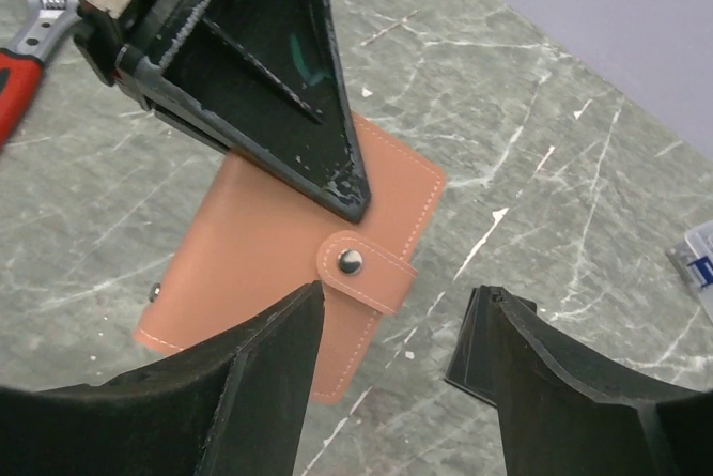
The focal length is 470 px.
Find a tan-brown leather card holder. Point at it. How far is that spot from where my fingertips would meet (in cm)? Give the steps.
Where the fingertips would meet: pixel (401, 295), depth ≈ 14.9 cm
Tan-brown leather card holder: pixel (265, 242), depth ≈ 16.2 cm
Ahead = object depth - fingertip depth = 16.2 - 14.9 = 1.3 cm
Right of the fingertips ≈ -4.8 cm
Down from the fingertips ≈ -1.7 cm
Total distance = √(ahead² + right² + down²) = √(1.3² + (-4.8)² + (-1.7)²) = 5.3 cm
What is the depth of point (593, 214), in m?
0.479
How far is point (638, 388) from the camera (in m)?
0.068
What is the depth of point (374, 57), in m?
0.485
